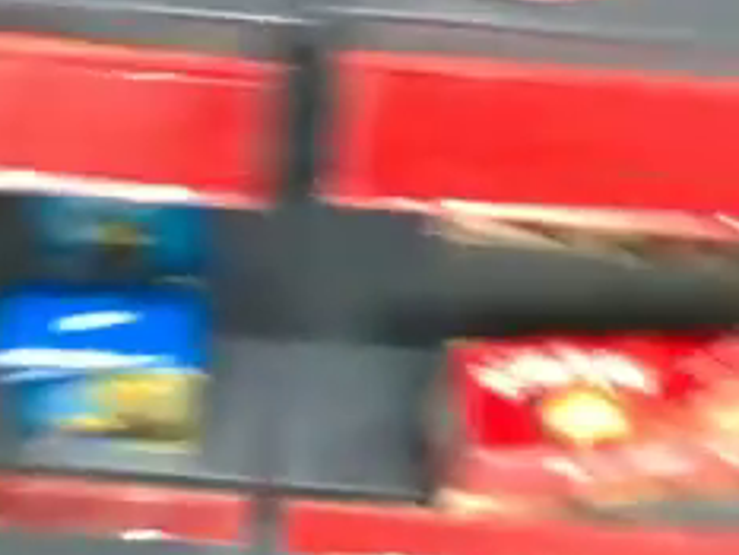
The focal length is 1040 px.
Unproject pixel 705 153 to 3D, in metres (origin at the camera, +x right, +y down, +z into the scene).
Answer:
(0.076, -0.029, 0.244)

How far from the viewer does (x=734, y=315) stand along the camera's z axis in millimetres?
640

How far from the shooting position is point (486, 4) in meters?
0.23

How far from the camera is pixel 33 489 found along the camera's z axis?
0.56 meters

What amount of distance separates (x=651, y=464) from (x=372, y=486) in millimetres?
148

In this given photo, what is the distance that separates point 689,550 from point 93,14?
1.593ft

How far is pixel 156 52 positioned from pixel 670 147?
0.12 m

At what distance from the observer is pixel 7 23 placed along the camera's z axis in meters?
0.23

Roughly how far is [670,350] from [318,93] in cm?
33.6

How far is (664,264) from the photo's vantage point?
0.65 metres

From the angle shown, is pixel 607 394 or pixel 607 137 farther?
pixel 607 394

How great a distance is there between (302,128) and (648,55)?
0.08m

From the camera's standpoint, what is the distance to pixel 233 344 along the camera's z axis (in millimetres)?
604

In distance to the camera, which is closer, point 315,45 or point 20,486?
point 315,45

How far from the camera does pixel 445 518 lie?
581 mm

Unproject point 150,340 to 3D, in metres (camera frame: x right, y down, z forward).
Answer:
(-0.101, 0.029, 0.470)

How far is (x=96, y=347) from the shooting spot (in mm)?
466

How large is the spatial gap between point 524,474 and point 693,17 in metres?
0.33

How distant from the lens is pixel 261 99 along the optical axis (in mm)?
233

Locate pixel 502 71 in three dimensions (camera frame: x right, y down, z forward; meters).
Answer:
(0.029, -0.046, 0.230)
